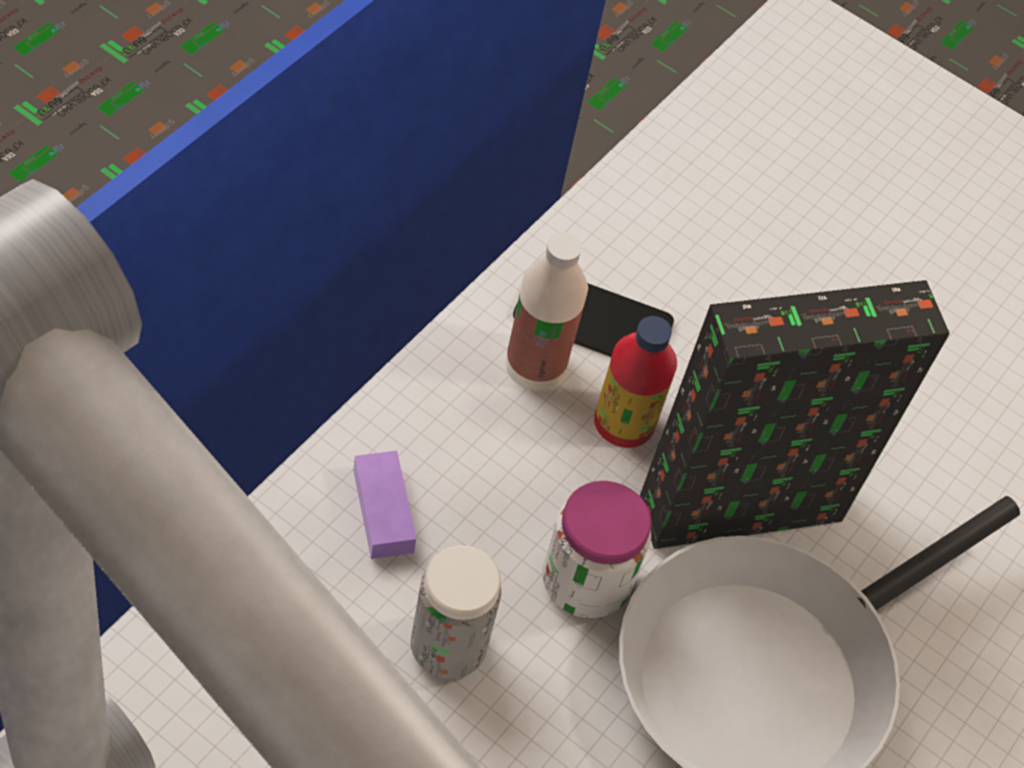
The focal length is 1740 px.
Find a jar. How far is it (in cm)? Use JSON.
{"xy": [597, 549], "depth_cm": 142.0}
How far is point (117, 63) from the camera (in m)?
3.009
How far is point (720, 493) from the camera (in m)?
1.492
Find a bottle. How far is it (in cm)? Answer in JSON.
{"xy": [547, 315], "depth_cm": 153.8}
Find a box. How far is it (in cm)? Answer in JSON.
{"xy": [788, 409], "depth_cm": 139.4}
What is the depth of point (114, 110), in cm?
294.9
